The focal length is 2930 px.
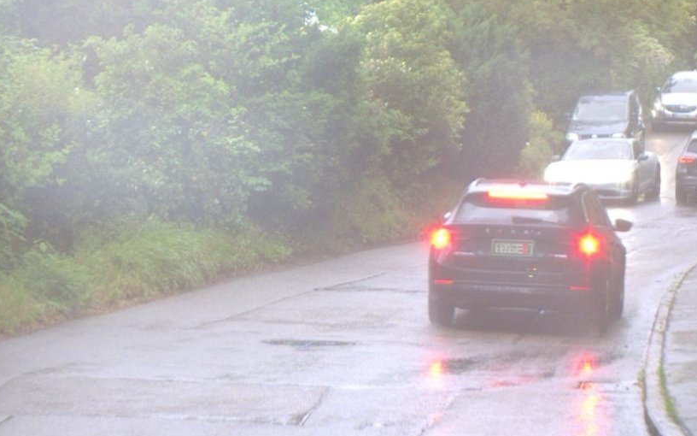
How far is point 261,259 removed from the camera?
35.7 metres

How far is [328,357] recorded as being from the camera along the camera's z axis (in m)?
24.3

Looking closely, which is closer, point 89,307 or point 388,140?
point 89,307

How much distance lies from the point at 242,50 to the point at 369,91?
2.09 metres

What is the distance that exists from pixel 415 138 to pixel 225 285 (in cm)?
1319

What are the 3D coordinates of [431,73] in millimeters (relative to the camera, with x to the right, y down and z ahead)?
(1389, -2384, 48865)

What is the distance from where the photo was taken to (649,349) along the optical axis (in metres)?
26.9

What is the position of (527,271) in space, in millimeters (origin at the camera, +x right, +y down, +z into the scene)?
(1673, 500, 27408)

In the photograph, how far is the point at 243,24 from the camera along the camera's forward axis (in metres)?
41.1

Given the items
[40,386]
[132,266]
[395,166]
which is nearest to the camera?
[40,386]

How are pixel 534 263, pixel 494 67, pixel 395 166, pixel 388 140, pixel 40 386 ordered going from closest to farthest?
1. pixel 40 386
2. pixel 534 263
3. pixel 388 140
4. pixel 395 166
5. pixel 494 67

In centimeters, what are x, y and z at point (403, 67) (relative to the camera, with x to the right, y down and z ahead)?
(92, -249, 4864)

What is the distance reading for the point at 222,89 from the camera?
34.8m

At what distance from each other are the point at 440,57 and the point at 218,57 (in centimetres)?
1535

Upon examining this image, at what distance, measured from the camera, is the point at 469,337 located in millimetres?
27675

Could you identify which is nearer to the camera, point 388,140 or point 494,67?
point 388,140

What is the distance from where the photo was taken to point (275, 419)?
1945cm

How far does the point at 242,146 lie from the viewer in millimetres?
36934

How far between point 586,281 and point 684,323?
1998mm

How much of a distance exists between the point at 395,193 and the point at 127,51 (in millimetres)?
12784

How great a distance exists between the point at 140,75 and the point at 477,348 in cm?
1005

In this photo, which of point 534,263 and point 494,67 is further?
point 494,67

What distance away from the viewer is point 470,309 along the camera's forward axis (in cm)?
2809
